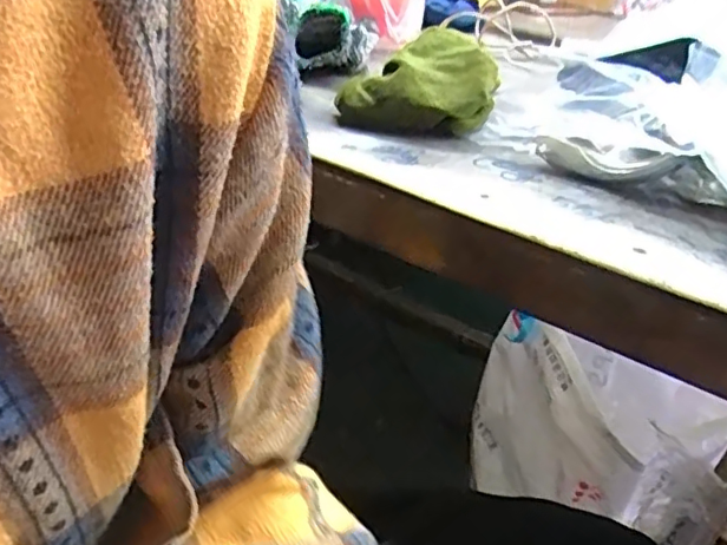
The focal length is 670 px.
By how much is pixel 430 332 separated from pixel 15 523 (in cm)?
100.1

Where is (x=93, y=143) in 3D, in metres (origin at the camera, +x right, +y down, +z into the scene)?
(-0.084, -0.040, 0.206)

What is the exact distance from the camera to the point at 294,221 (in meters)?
0.29

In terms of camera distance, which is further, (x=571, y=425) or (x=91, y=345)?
(x=571, y=425)

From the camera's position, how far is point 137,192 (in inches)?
8.46

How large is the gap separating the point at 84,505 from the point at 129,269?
0.389ft

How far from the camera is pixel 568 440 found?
29.28 inches

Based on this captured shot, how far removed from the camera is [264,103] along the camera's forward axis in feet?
0.82

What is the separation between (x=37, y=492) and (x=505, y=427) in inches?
32.28

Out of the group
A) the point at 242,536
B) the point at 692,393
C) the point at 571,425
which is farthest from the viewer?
the point at 692,393

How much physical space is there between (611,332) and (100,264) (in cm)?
29.1

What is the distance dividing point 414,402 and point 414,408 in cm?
1.4

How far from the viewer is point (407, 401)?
5.130 feet

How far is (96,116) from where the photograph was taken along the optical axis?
0.20 metres

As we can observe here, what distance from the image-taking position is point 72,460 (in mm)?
264

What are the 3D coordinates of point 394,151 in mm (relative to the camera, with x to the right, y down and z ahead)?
(23, -89, 490)

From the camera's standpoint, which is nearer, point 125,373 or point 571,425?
point 125,373

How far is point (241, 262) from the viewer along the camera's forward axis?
0.28 meters

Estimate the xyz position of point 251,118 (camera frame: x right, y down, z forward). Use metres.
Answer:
(-0.042, -0.058, 0.250)

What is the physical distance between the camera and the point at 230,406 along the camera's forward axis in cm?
30.7

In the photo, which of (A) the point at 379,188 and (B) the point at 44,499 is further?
(A) the point at 379,188

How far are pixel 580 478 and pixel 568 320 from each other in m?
0.40

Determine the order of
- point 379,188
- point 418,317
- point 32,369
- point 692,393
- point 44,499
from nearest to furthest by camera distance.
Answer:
point 32,369 → point 44,499 → point 379,188 → point 692,393 → point 418,317
